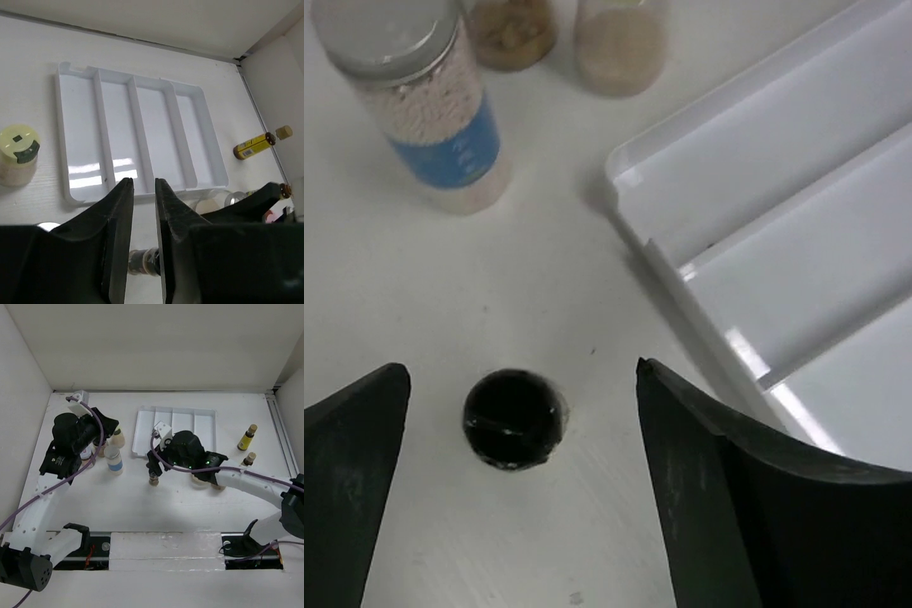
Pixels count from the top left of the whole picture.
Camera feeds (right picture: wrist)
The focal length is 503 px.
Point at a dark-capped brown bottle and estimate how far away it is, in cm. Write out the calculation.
Position in the image: (516, 416)
Endpoints: (466, 404), (563, 437)
Apparent size = √((563 - 466)² + (437 - 404)²) = 102 px
Actual size ≈ 4.1 cm
Distance = focal length · actual size / apparent size = 503 · 4.1 / 102 = 20.2 cm
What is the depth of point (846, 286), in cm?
29.8
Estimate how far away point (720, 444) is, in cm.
8.4
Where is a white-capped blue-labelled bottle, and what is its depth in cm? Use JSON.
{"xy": [429, 108], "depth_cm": 22.1}
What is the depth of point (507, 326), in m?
0.314
